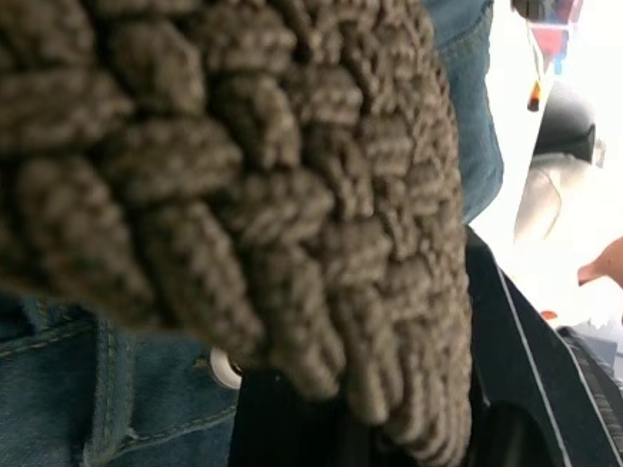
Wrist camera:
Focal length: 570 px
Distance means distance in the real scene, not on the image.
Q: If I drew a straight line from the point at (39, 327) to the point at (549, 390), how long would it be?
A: Somewhere around 12.4cm.
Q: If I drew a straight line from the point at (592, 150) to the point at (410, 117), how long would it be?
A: Somewhere around 96.2cm.
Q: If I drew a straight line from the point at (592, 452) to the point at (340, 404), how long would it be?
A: Somewhere around 2.6cm.
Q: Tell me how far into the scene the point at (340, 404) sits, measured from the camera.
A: About 6.0cm.
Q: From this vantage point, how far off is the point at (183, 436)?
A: I'd estimate 19.1cm.
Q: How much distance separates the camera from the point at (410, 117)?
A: The camera is 5.8cm from the point at (410, 117).
